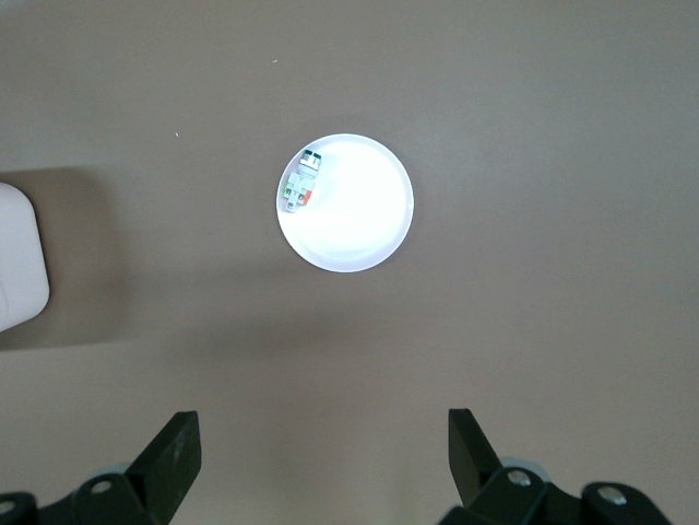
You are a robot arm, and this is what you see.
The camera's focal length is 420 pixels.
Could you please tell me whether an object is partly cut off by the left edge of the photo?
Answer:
Yes, an object with rounded corners is partly cut off by the left edge.
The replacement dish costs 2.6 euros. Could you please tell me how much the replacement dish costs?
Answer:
2.6 euros
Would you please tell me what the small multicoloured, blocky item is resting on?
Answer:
The small blocky item is resting in a round white dish.
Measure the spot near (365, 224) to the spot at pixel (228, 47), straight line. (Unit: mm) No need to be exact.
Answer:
approx. 297mm
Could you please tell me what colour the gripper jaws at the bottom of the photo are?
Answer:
The gripper jaws are black.
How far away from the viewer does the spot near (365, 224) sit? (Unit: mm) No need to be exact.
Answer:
approx. 583mm
